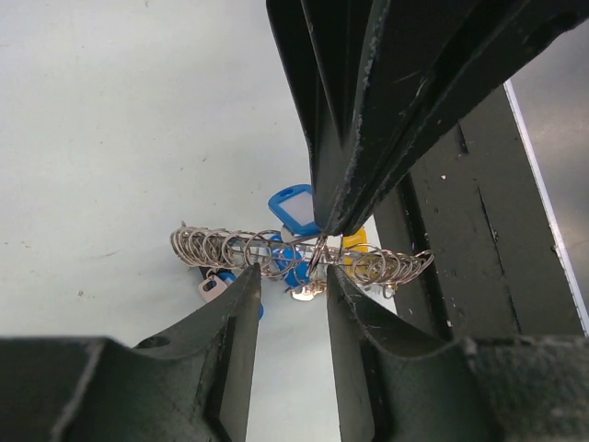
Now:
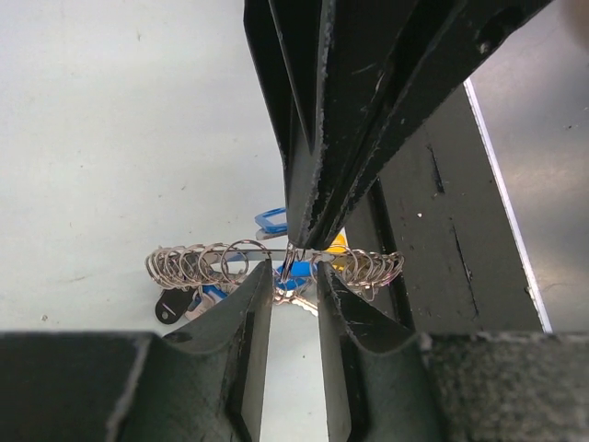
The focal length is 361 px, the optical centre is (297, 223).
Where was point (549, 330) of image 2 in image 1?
[576, 288]
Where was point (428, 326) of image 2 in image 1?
[454, 291]
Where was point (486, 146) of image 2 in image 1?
[511, 103]
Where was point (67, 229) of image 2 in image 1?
[93, 206]
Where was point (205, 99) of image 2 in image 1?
[220, 67]
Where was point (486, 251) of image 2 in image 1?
[512, 211]
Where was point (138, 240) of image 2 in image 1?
[163, 214]
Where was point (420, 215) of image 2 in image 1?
[443, 177]
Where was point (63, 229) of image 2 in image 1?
[89, 206]
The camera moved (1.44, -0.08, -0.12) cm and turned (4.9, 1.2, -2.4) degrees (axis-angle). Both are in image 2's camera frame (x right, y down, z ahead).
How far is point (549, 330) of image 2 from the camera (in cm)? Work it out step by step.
Match in image 1: (576, 288)
Lens distortion: small
Without the rotation = (576, 288) rotated by (-4.9, -1.2, 2.4) degrees = (566, 331)
Parallax in x = 566 - 549 = 17 px
Pixels from centre = 566 - 297 = 269 px
Depth = (focal length × move right - pixels from centre × move ahead) / parallax = (361 × 1.44 - 269 × (-0.12)) / 17 = (519.84 - (-32.28)) / 17 = 552.12 / 17 = 32.5 cm
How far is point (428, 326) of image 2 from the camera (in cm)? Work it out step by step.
Match in image 1: (454, 291)
Lens distortion: small
Without the rotation = (454, 291) rotated by (-4.9, -1.2, 2.4) degrees = (445, 329)
Parallax in x = 445 - 428 = 17 px
Pixels from centre = 445 - 297 = 148 px
Depth = (focal length × move right - pixels from centre × move ahead) / parallax = (361 × 1.44 - 148 × (-0.12)) / 17 = (519.84 - (-17.76)) / 17 = 537.6 / 17 = 31.6 cm
